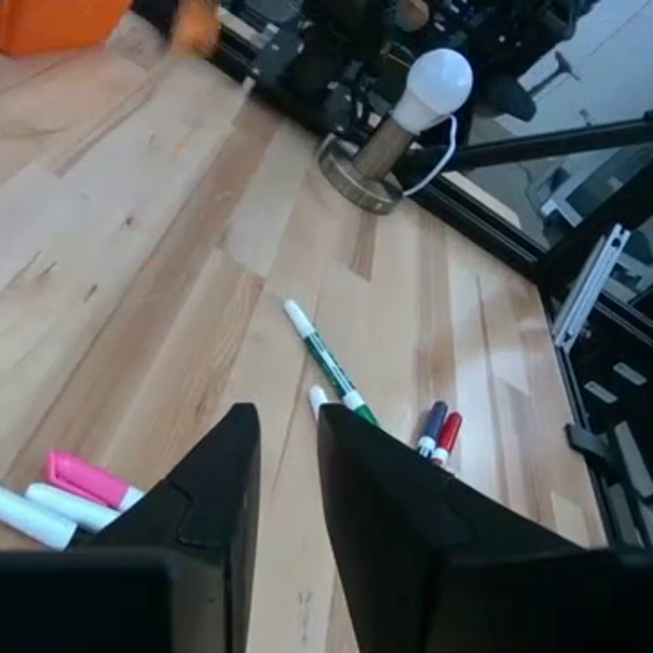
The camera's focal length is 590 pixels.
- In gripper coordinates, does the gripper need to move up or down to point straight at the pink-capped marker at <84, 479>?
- In the tool frame, the vertical direction toward the pink-capped marker at <84, 479> is down.
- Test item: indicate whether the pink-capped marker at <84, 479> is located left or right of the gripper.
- Left, I think.
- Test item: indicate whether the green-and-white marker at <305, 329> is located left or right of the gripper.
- Right, I think.
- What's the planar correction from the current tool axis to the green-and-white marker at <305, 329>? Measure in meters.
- Move the gripper 0.03 m right and 0.08 m down.
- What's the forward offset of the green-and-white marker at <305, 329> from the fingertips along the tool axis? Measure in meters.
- Estimated 0.28 m.
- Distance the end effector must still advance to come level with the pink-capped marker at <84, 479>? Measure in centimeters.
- Approximately 12 cm.
